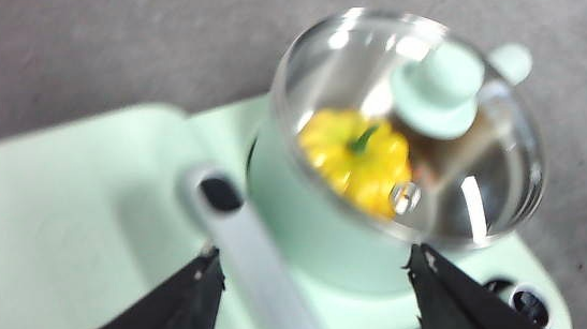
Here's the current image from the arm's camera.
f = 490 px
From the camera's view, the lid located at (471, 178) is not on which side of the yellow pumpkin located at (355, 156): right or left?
left

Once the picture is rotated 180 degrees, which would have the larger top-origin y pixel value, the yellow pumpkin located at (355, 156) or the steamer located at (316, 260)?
the yellow pumpkin

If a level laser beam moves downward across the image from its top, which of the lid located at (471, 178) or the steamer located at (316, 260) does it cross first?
the lid

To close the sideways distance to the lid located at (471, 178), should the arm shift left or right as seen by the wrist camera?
right

